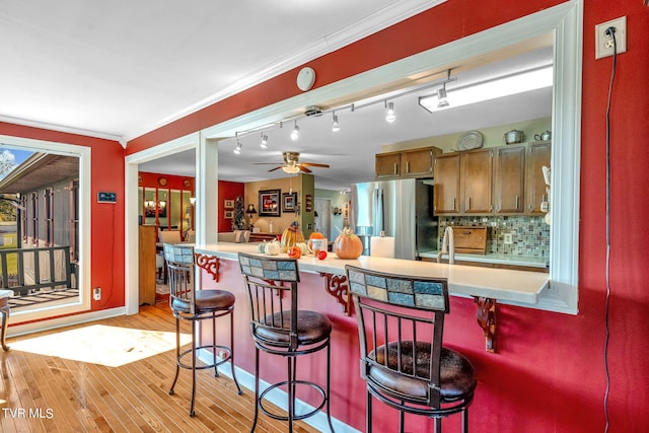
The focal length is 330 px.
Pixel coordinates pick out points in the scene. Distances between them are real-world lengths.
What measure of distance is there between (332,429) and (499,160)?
128 inches

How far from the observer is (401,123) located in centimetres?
367

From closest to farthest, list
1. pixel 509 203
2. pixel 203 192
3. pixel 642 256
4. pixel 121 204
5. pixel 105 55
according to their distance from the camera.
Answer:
1. pixel 642 256
2. pixel 105 55
3. pixel 203 192
4. pixel 509 203
5. pixel 121 204

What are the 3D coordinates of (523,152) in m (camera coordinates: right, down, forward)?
(2.17, -0.70, 3.56)

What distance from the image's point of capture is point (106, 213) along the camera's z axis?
4.26 m

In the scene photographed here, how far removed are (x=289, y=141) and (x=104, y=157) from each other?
2.41 metres

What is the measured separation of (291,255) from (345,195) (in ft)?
34.5

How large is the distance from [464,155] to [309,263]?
117 inches

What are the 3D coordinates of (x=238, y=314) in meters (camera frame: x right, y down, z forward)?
(-0.70, 0.80, 2.66)

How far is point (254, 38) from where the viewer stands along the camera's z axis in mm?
1982

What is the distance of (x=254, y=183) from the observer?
32.8 ft

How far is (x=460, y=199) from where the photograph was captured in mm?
4016

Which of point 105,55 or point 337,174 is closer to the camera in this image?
point 105,55

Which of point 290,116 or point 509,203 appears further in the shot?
point 509,203

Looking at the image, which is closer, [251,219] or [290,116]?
[290,116]

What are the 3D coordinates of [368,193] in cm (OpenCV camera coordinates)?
(61, -32, 450)

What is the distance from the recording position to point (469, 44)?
1.47 metres

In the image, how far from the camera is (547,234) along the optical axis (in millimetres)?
3639

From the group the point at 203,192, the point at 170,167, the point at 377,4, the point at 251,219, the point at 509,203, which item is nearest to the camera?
the point at 377,4

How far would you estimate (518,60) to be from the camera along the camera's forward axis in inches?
86.0

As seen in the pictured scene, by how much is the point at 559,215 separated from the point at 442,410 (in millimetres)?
849

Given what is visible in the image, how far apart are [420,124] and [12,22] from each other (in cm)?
342

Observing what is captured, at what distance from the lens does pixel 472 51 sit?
57.7 inches
